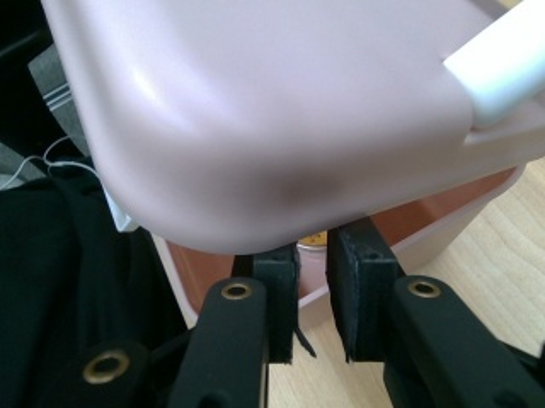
**depth of pixel (x=467, y=272)
A) 1.152m B) 2.477m C) 0.249m D) 0.536m**
C) 0.249m

**If you measured straight from pixel (x=467, y=272) to pixel (x=159, y=339) with a ruler, what would you get?
A) 0.135m B) 0.082m C) 0.050m D) 0.221m**
D) 0.221m

**Quick sanity check: pixel (x=159, y=339) more than 0.4m out from the camera?
A) No B) Yes**
A) No

**Quick one: depth of pixel (x=5, y=130)?
A) 0.585m B) 0.394m**
B) 0.394m

